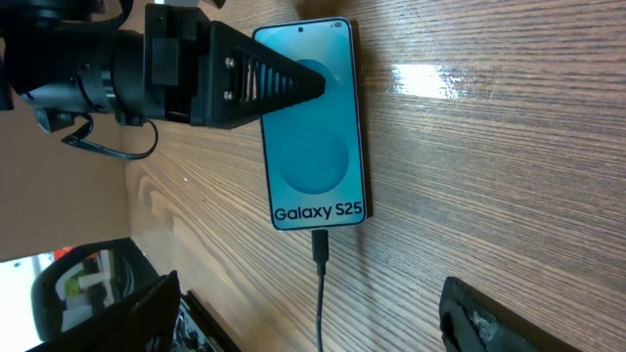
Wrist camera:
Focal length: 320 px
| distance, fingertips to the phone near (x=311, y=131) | 14.8 centimetres. |
